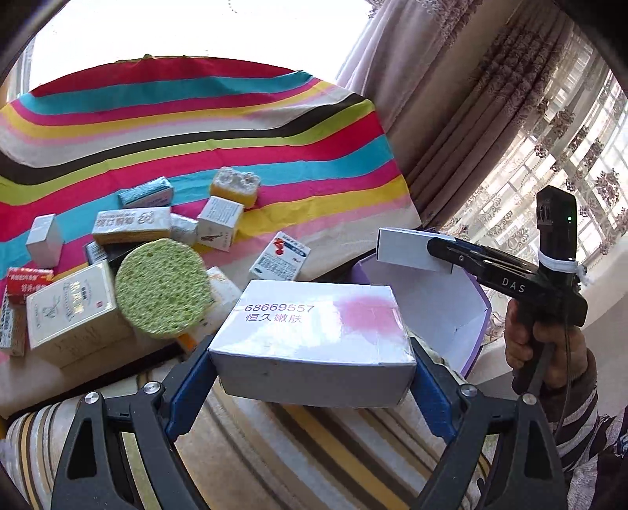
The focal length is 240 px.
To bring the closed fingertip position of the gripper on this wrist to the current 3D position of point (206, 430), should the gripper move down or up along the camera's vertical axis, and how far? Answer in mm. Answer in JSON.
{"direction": "down", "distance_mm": 99}

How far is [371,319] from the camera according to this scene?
0.115m

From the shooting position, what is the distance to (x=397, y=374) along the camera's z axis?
0.091 m

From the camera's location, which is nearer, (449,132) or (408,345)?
(408,345)

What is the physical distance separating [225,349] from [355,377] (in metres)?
0.057

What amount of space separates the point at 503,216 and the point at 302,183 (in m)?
1.025

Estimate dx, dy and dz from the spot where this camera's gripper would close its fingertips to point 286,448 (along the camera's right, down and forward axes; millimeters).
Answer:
(-21, 121, 40)

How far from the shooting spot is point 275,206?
13.10 inches

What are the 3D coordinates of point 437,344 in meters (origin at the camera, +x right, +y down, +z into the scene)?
(0.274, 0.157, 0.450)

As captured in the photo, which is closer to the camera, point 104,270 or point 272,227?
point 104,270

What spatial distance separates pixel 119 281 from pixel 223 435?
0.150 metres

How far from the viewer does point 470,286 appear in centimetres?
47.2

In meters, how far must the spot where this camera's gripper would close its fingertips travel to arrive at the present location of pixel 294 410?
0.115

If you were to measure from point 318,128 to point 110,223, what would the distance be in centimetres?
50.6

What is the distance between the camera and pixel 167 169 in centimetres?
30.1

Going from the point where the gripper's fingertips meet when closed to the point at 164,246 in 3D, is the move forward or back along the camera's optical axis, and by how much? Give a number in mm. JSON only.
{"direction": "forward", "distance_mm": 40}

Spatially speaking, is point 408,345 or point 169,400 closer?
point 169,400

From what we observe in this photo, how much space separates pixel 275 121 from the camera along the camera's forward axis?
0.512 meters

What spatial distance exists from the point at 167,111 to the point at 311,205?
1.417 ft

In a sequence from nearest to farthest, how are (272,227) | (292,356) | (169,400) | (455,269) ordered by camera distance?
(169,400) < (292,356) < (272,227) < (455,269)

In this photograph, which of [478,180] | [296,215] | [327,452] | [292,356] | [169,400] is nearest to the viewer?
[169,400]

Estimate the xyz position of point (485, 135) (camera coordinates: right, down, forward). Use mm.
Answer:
(717, -555, 678)

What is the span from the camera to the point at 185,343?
6.61 inches

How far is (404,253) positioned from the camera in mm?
232

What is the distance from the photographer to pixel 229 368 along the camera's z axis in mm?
99

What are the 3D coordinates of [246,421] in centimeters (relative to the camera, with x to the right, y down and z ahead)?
(-5.5, 13.0, 17.5)

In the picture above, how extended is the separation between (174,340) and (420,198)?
1.139 metres
